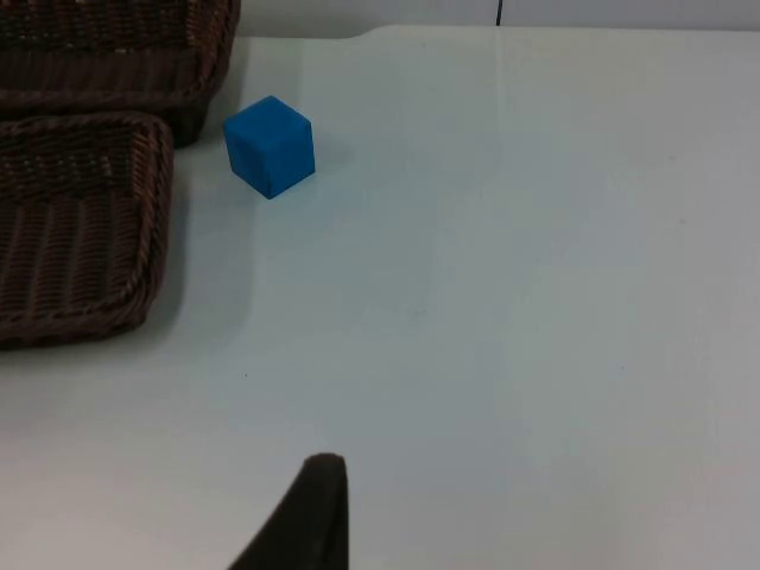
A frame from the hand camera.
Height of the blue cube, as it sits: 5 centimeters
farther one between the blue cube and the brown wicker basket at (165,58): the brown wicker basket
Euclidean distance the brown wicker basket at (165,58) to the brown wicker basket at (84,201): 19 centimeters
